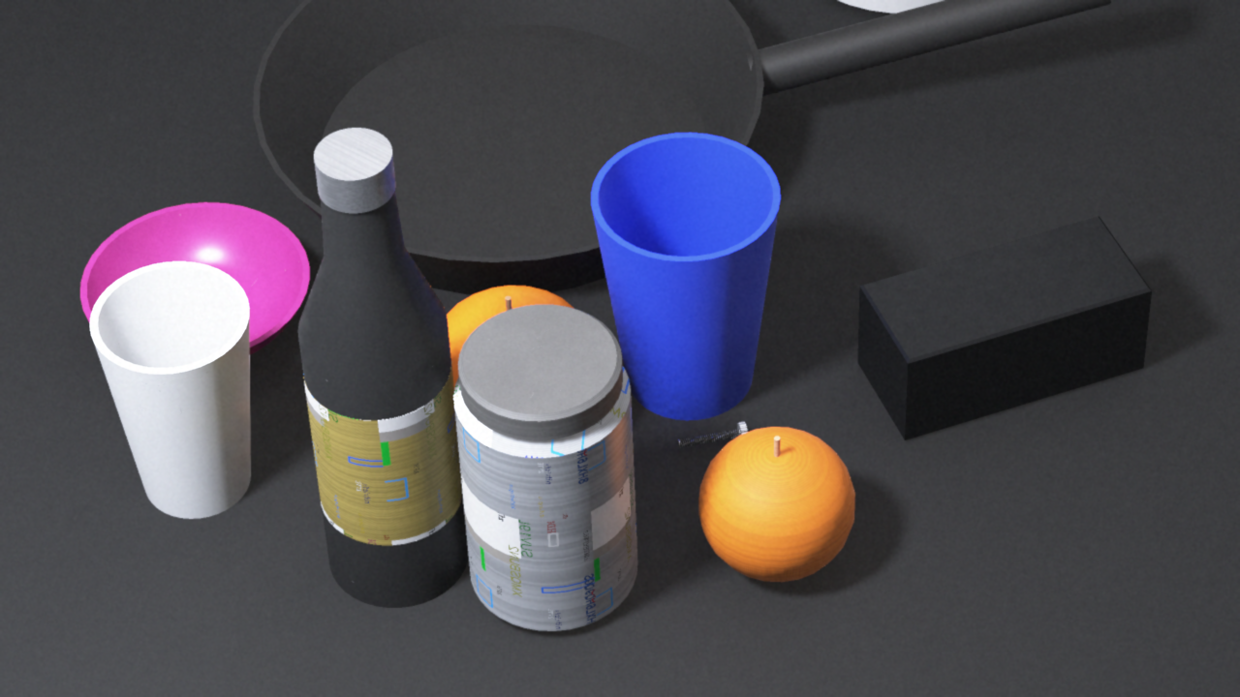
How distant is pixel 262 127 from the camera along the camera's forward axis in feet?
5.324

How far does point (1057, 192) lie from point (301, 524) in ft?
1.303

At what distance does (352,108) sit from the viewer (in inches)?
66.62

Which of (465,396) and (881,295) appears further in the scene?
(881,295)

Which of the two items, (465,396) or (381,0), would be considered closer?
(465,396)

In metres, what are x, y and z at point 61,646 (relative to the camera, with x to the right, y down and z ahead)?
(-0.234, 0.125, 1.464)

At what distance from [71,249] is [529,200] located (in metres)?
0.216

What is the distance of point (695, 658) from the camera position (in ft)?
4.752

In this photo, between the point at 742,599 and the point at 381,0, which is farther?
the point at 381,0

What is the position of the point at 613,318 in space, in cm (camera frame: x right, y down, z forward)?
(-0.3, -1.4, 159.1)

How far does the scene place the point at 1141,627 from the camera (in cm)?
145.3

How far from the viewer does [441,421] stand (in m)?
1.412

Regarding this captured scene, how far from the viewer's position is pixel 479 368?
138.6 centimetres

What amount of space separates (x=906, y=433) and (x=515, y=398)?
0.227m

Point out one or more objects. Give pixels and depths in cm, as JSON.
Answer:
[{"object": "bolt", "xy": [714, 437], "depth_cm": 152.8}, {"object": "jar", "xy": [546, 467], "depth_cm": 138.2}]

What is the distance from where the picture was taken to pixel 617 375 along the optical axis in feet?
4.538

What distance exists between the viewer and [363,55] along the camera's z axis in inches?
67.26

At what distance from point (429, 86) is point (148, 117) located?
0.137m
